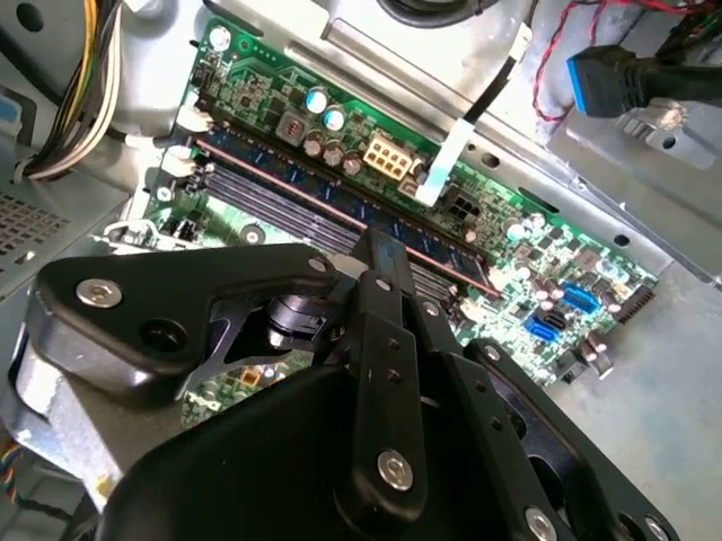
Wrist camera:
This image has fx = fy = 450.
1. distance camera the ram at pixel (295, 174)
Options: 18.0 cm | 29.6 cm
18.0 cm
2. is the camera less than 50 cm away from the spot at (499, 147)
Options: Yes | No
Yes
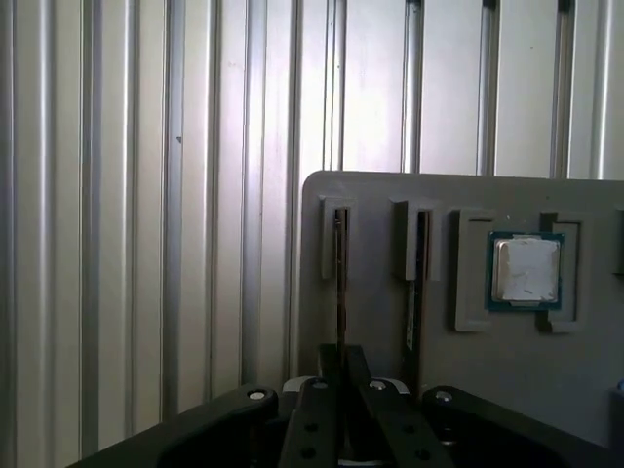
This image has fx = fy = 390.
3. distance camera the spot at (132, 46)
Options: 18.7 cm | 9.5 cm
18.7 cm
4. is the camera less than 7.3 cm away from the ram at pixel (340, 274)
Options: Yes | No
No
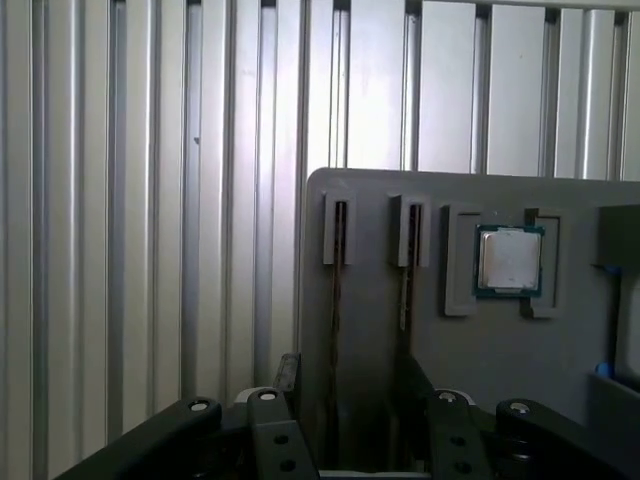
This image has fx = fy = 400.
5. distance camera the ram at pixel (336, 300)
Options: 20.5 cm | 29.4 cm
20.5 cm
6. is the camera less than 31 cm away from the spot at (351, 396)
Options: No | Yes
Yes
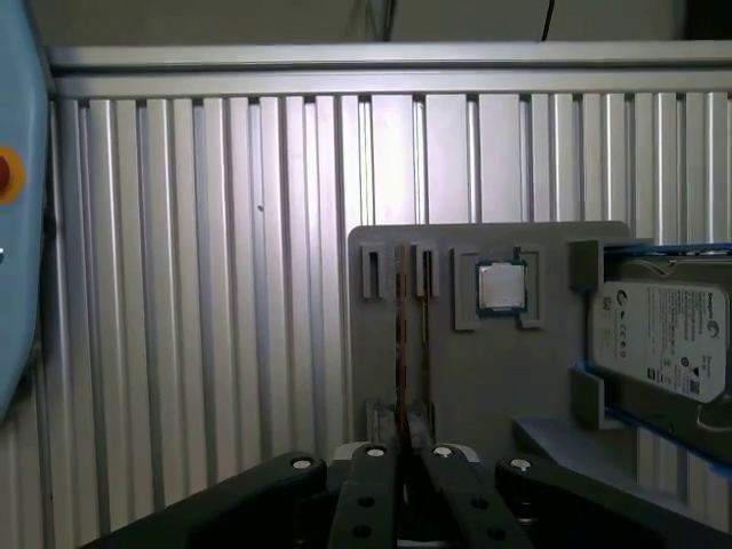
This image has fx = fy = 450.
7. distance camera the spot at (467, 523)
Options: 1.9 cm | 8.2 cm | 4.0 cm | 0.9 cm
8.2 cm
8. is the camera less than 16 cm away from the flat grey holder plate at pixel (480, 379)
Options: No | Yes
No
